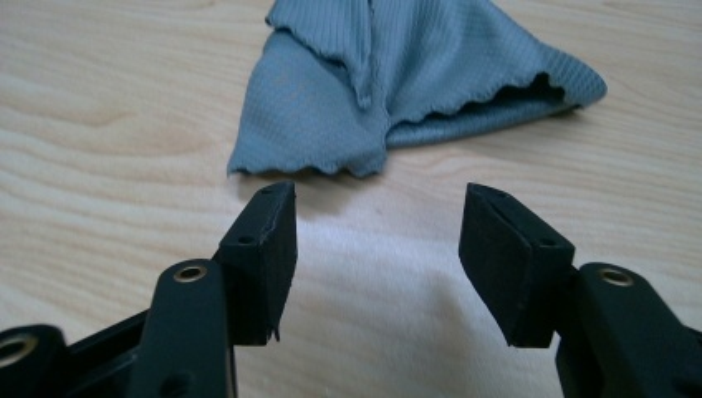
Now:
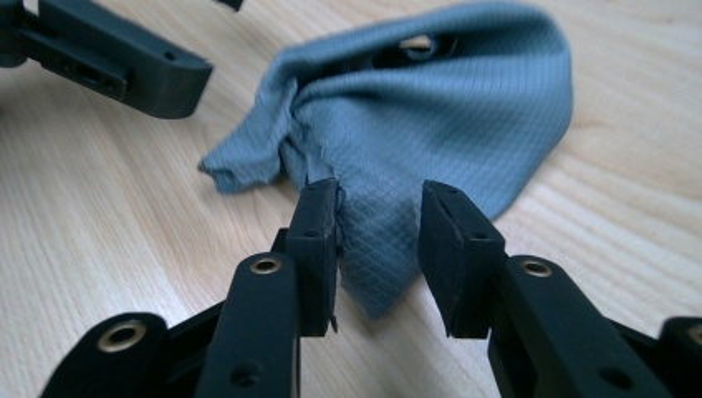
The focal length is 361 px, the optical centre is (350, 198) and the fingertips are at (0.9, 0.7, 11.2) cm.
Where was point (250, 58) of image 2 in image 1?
out of view
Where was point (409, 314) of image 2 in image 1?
out of view
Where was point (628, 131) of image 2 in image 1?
[145, 113]
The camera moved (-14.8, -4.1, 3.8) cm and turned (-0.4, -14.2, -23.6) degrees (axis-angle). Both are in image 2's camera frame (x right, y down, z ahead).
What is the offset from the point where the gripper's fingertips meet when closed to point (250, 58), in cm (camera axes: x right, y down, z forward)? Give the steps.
Match in image 1: out of view, so can't triangulate
Estimated depth ~ 19.4 cm
Right of the camera = (x - centre x) * depth / focal length = (250 - 350) * 19.4 / 361 = -5.4 cm
Down from the camera = (y - centre y) * depth / focal length = (58 - 198) * 19.4 / 361 = -7.5 cm
Offset = (right, down, depth) - fingertips = (-5.4, -7.5, 19.4) - (0.9, 0.7, 11.2) = (-6.3, -8.2, 8.2) cm
Is that point where the fingertips would close? no
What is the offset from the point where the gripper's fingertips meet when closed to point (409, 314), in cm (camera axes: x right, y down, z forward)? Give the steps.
Match in image 1: out of view, so can't triangulate
Estimated depth ~ 11.2 cm
Right of the camera = (x - centre x) * depth / focal length = (409 - 350) * 11.2 / 361 = 1.8 cm
Down from the camera = (y - centre y) * depth / focal length = (314 - 198) * 11.2 / 361 = 3.6 cm
Offset = (right, down, depth) - fingertips = (1.8, 3.6, 11.2) - (0.9, 0.7, 11.2) = (0.9, 2.9, 0.0) cm
Is that point where the fingertips would close? no
